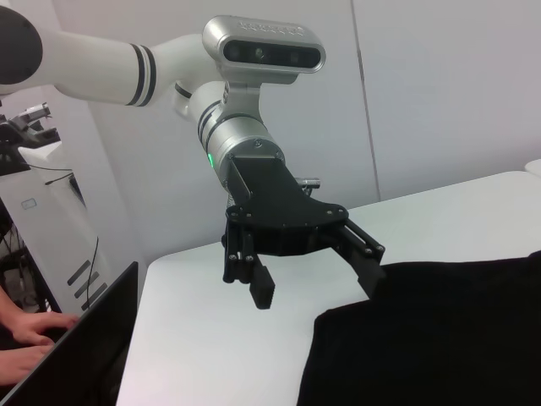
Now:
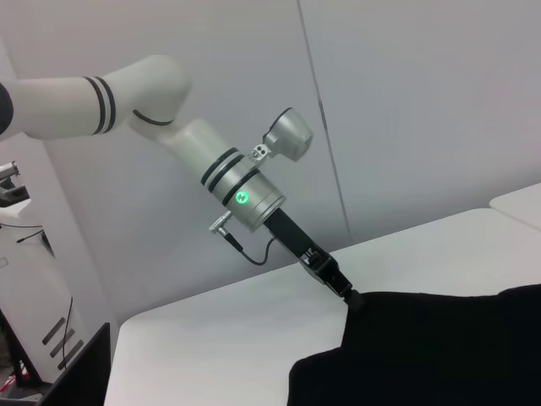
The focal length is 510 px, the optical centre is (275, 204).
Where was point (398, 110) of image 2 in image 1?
[439, 65]
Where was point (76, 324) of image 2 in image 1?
[101, 267]
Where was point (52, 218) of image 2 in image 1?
[82, 161]
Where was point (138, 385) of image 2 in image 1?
[165, 321]
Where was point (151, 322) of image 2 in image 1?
[178, 264]
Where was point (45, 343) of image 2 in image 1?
[69, 284]
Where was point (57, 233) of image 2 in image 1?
[86, 176]
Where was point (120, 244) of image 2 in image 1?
[150, 187]
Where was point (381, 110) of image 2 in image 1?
[421, 64]
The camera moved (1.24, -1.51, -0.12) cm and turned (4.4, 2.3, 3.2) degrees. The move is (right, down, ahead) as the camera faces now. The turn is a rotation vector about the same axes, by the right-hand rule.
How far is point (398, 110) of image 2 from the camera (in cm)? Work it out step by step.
In image 1: (439, 65)
Lens distortion: small
Without the rotation = (439, 65) rotated by (-4.4, -2.3, -3.2) degrees = (407, 100)
Parallax in y = 100 - 110 = -10 px
Pixels from centre = 100 - 204 = -104 px
Depth = (focal length · move down - pixels from centre · move ahead) / parallax = (510 · (-1.51) - (-104) · (-0.12)) / (-10) = (-770.1 - 12.48) / (-10) = -782.58 / (-10) = 78.3 cm
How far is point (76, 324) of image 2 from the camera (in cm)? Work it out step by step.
In image 1: (101, 267)
Lens distortion: small
Without the rotation = (101, 267) rotated by (-4.4, -2.3, -3.2) degrees = (80, 319)
Parallax in y = 319 - 324 = -5 px, too small to triangulate
Estimated depth ≈ 205.3 cm
